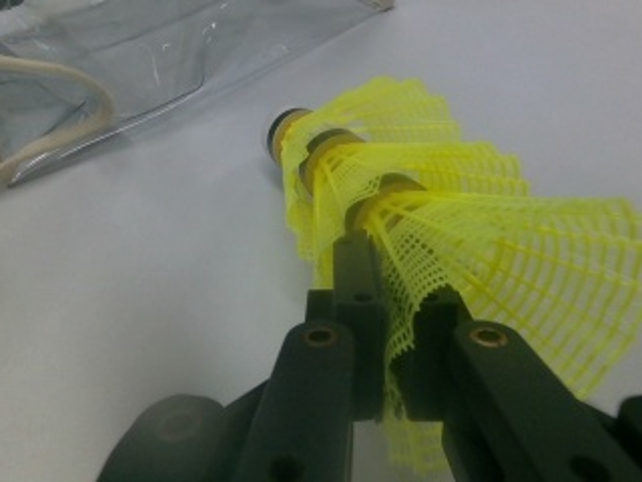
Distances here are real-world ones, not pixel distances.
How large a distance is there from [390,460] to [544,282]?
60 millimetres

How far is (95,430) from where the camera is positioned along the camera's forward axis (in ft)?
0.440

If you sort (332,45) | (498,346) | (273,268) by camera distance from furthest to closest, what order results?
(332,45), (273,268), (498,346)

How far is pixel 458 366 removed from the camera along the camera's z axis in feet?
0.219

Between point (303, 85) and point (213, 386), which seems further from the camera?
point (303, 85)

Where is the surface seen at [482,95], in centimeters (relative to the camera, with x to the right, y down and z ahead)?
(7.7, -6.9, 20.4)

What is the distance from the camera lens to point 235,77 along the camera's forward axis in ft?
0.818

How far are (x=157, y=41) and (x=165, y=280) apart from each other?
0.668ft

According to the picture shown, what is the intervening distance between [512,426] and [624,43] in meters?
0.238

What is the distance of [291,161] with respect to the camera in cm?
16.1

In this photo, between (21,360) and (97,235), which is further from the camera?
(97,235)

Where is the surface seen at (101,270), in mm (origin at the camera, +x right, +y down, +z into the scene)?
(-86, 11, 175)

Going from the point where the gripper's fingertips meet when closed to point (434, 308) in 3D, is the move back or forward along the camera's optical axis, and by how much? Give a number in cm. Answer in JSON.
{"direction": "back", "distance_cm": 3.6}

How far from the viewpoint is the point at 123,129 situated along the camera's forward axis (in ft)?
0.752

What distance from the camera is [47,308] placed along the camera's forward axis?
168 mm

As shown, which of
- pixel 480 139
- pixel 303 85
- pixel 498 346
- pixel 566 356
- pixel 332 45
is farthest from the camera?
pixel 332 45

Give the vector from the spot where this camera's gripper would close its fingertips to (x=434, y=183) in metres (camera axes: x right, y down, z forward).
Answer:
(0.020, -0.023, 0.014)

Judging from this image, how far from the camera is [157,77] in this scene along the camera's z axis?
0.866 ft

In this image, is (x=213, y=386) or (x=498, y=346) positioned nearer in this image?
(x=498, y=346)

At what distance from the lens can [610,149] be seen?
169 mm

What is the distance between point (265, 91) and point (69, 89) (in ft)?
0.410

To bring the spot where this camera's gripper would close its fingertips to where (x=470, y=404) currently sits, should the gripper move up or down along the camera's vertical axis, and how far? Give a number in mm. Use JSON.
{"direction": "down", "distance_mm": 17}

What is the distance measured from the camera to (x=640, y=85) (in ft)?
0.619

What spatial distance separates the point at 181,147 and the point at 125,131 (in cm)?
4.0

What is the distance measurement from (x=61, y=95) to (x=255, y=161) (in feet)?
0.491

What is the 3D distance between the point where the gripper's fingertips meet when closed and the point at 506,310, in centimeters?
4.0

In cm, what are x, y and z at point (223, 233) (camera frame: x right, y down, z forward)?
(-3.9, -0.3, 17.6)
